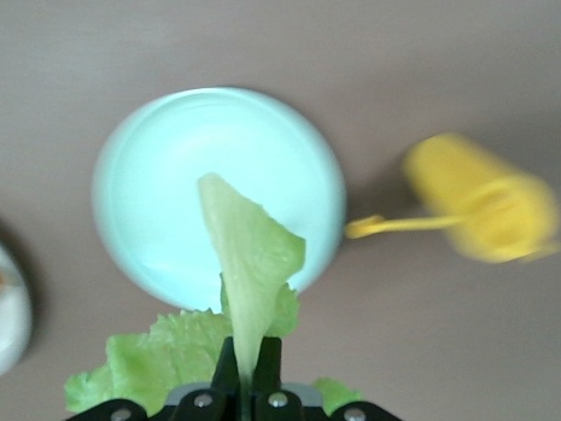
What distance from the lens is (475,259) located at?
418 mm

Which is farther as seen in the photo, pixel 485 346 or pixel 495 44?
pixel 485 346

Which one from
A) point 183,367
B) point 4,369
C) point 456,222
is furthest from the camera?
point 4,369

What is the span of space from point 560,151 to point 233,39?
283mm

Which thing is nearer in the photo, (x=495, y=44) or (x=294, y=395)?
(x=294, y=395)

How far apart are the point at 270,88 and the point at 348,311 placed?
8.58 inches

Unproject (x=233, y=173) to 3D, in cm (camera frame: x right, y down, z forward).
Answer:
(-4.0, -3.2, 39.7)

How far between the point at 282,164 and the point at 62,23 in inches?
8.29

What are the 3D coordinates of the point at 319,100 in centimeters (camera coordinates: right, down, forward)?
(3.1, -8.9, 37.8)

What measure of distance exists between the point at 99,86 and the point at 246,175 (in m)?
0.14

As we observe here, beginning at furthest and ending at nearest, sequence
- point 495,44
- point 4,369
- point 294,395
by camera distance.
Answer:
point 4,369 → point 495,44 → point 294,395

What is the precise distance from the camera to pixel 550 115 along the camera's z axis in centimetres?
37.0

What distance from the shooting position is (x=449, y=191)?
29.0cm

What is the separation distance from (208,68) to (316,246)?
0.17 meters

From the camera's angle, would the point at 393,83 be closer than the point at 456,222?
No

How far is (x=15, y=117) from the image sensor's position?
398 mm

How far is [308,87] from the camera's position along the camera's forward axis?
375 millimetres

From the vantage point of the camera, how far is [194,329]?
0.548 ft

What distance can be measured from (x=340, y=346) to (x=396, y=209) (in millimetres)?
149

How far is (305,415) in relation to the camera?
122mm

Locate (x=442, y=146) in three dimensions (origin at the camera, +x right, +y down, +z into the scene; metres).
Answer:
(0.122, -0.048, 0.350)

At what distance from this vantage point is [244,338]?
0.15 metres

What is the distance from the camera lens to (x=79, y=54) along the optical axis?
0.38m
